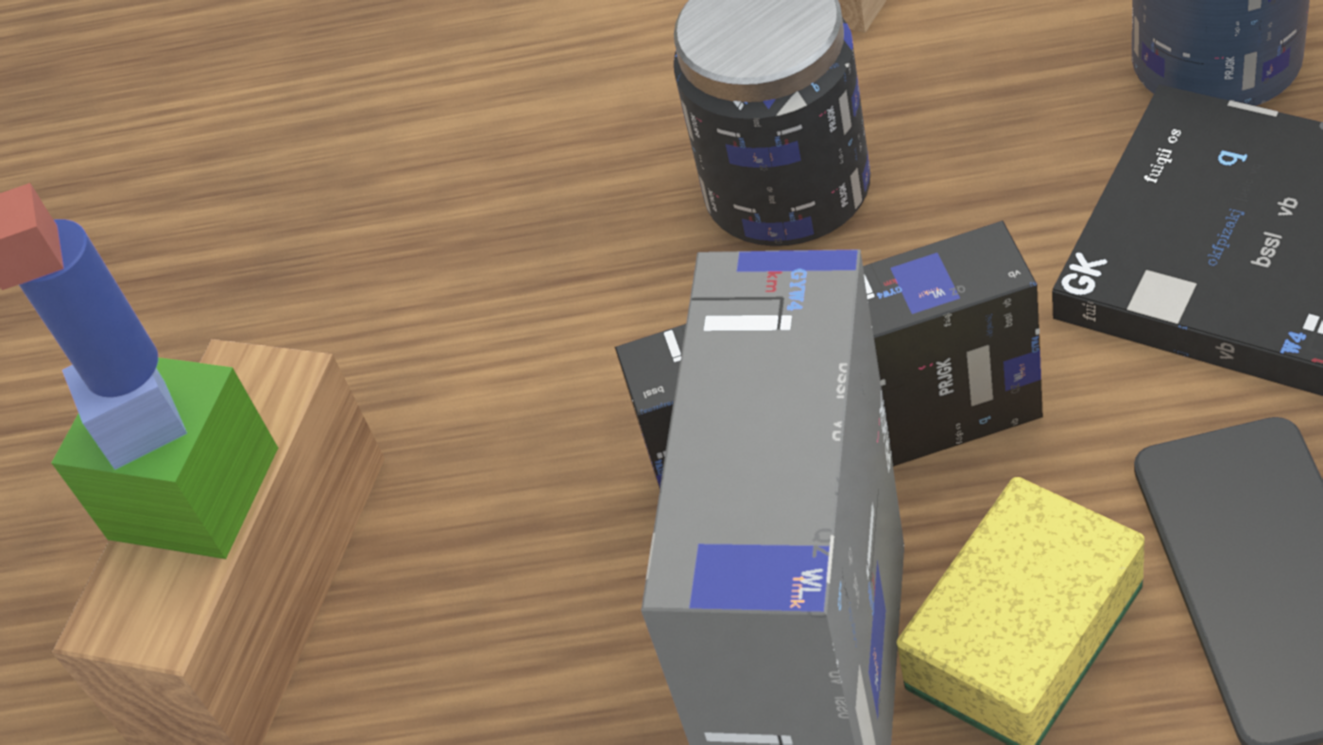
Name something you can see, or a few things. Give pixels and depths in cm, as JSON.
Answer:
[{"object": "block", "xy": [182, 474], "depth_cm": 75.0}, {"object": "box", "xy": [778, 510], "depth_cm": 62.1}]

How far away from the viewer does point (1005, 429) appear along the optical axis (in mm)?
857

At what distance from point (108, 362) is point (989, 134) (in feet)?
1.49

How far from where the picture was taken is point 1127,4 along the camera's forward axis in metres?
1.00

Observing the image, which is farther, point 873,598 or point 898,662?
point 898,662

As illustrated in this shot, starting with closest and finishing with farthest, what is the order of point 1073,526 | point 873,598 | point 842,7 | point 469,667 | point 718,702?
point 718,702 < point 873,598 < point 1073,526 < point 469,667 < point 842,7

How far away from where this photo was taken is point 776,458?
633 mm

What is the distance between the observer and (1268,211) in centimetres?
88.0

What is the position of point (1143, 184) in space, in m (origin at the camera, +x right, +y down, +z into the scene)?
(0.222, -0.086, 0.903)

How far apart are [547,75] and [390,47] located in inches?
3.87

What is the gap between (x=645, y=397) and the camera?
2.581ft

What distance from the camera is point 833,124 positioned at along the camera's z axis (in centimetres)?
89.0

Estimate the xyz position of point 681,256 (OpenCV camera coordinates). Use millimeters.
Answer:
(10, -56, 954)

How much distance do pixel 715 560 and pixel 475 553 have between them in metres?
0.27

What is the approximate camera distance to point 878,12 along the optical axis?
1.03 m

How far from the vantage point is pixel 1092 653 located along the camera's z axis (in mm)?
775

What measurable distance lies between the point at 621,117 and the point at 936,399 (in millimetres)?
277

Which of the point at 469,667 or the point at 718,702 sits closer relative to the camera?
the point at 718,702
